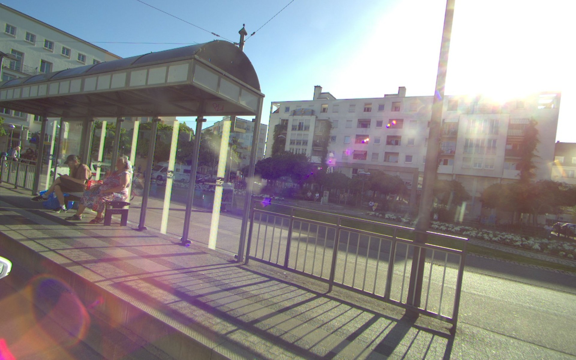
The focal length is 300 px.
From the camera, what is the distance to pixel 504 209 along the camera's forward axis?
44274 millimetres

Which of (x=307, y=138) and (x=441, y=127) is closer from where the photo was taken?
(x=441, y=127)

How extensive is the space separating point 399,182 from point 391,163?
8516 millimetres

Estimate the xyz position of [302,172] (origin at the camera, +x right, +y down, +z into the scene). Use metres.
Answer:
(1.52, -1.81, 34.92)

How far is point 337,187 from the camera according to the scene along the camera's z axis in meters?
48.1

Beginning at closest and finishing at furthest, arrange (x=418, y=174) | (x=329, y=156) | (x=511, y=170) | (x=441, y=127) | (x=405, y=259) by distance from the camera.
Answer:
(x=441, y=127) < (x=405, y=259) < (x=511, y=170) < (x=418, y=174) < (x=329, y=156)

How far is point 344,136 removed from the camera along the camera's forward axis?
2182 inches

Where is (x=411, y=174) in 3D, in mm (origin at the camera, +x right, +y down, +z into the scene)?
(20381, -2227, 49353)

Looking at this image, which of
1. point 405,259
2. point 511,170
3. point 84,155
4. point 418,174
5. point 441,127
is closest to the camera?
point 441,127

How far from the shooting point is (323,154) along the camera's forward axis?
2236 inches

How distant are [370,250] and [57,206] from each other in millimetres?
8138

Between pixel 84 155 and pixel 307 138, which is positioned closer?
pixel 84 155

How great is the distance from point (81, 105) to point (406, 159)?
56.2 m

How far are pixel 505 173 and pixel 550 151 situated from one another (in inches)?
226

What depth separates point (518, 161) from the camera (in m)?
43.2

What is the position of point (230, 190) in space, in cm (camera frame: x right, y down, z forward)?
(-262, 9, 1320)

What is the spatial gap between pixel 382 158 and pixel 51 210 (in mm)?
50289

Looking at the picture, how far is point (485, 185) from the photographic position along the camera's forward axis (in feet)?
144

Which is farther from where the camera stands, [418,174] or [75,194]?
[418,174]

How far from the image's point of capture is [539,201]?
25970mm

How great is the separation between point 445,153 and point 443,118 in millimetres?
51009

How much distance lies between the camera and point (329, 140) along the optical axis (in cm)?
5698

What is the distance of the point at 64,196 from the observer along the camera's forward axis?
672 cm
